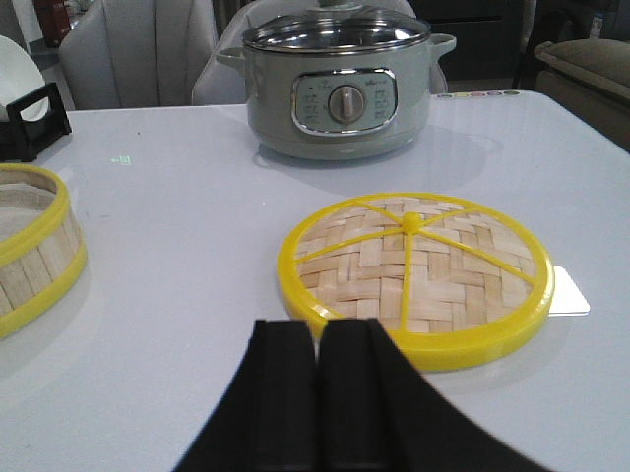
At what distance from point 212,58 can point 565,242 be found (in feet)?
2.450

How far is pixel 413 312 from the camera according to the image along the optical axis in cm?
32.7

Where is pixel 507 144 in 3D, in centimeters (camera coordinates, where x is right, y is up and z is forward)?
(25.8, 10.7, 64.4)

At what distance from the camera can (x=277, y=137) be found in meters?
0.590

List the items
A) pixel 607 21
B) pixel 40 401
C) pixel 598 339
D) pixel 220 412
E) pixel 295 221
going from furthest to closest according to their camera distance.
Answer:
pixel 607 21, pixel 295 221, pixel 598 339, pixel 40 401, pixel 220 412

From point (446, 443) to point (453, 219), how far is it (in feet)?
1.179

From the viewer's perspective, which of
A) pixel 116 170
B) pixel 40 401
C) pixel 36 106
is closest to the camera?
pixel 40 401

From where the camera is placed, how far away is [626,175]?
0.549 metres

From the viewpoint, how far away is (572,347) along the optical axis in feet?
1.080

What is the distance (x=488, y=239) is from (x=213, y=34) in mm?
1179

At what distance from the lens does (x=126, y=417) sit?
0.298m

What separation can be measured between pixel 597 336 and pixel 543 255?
73 mm

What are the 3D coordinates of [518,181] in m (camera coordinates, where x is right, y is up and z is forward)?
(0.232, 0.049, 0.549)

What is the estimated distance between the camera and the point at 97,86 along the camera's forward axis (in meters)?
1.462

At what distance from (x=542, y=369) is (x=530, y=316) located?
0.113ft

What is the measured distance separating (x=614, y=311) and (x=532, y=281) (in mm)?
66

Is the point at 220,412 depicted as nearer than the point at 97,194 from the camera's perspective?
Yes

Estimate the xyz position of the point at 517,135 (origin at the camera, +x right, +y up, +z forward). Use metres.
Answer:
(0.282, 0.123, 0.671)

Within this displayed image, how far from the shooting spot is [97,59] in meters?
1.447

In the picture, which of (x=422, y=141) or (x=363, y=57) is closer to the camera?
(x=363, y=57)

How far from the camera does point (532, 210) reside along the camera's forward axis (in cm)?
49.1

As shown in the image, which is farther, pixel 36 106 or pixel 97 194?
pixel 36 106

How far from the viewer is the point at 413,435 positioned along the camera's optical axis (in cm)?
7.3
